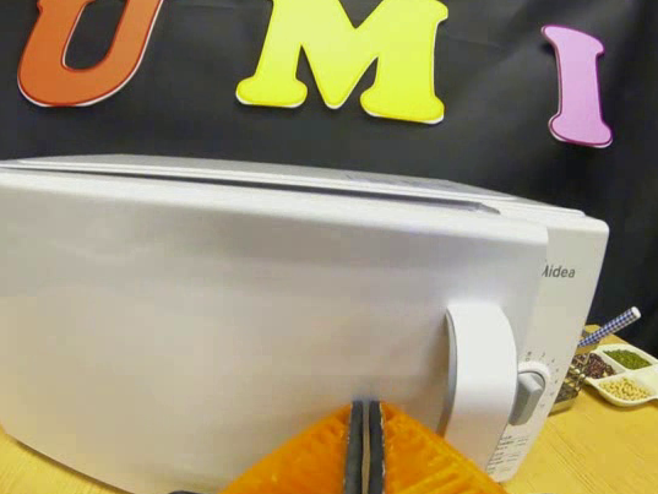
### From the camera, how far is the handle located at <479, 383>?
0.113 m or so.

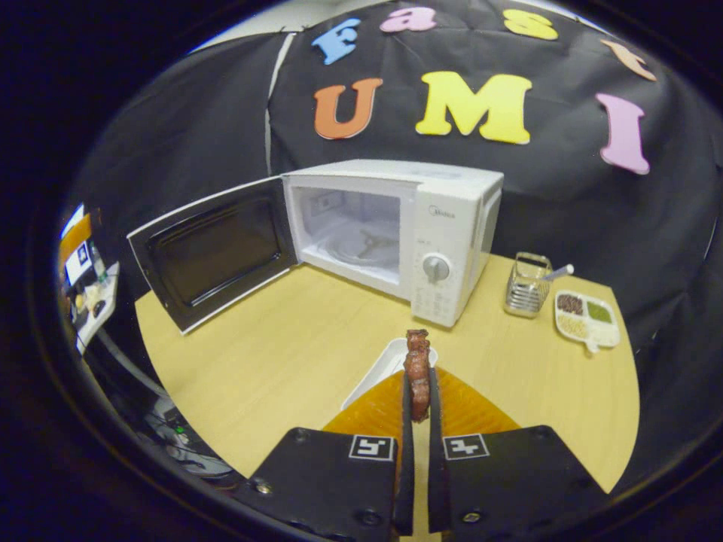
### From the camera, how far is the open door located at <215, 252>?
0.429 m or so.

